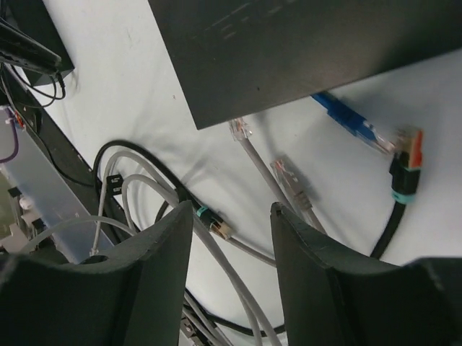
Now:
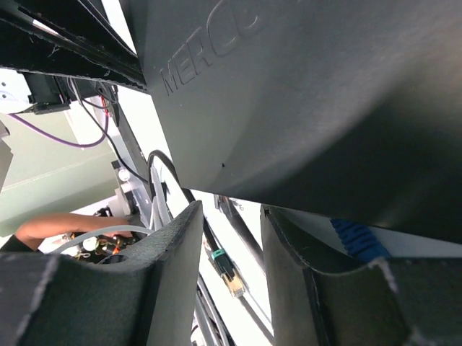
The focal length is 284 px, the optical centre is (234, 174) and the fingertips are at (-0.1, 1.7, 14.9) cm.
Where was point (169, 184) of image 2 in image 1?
[128, 172]
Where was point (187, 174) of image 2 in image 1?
[208, 111]
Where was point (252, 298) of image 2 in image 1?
[241, 236]
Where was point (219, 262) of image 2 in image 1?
[206, 215]
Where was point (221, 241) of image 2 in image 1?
[204, 199]
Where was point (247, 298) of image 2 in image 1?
[237, 238]
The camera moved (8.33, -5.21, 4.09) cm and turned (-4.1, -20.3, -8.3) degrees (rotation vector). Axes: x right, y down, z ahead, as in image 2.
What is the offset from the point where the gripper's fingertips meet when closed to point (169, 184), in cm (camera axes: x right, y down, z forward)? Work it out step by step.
In image 1: (128, 172)
Lens distortion: small
With the camera's turn undone = (128, 172) rotated by (4.1, 20.3, 8.3) degrees = (235, 145)
Disparity in x = 235 - 169 = 66 px
Pixels from centre = 235 - 234 = 1 px
Depth = (focal length * move right - pixels from centre * move ahead) / disparity = (284 * 8.33 - 1 * 4.09) / 66 = (2365.72 - 4.09) / 66 = 2361.63 / 66 = 35.8 cm
Right of the camera = (x - centre x) * depth / focal length = (169 - 234) * 35.8 / 284 = -8.2 cm
Down from the camera = (y - centre y) * depth / focal length = (184 - 174) * 35.8 / 284 = 1.3 cm
Offset = (right, down, depth) - fingertips = (-8.2, 1.3, 35.8) - (-0.1, 1.7, 14.9) = (-8.1, -0.4, 20.9) cm
Between the fingers? no
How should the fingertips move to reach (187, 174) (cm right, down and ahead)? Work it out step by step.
In image 1: (208, 111)
Lens distortion: small
With the camera's turn undone = (208, 111) rotated by (4.1, 20.3, 8.3) degrees = (322, 91)
Disparity in x = 322 - 187 = 135 px
Pixels from centre = 322 - 234 = 88 px
Depth = (focal length * move right - pixels from centre * move ahead) / disparity = (284 * 8.33 - 88 * 4.09) / 135 = (2365.72 - 359.92) / 135 = 2005.8 / 135 = 14.9 cm
Right of the camera = (x - centre x) * depth / focal length = (187 - 234) * 14.9 / 284 = -2.5 cm
Down from the camera = (y - centre y) * depth / focal length = (174 - 174) * 14.9 / 284 = 0.0 cm
Offset = (right, down, depth) - fingertips = (-2.5, 0.0, 14.9) - (-0.1, 1.7, 14.9) = (-2.4, -1.7, 0.0) cm
Between the fingers? maybe
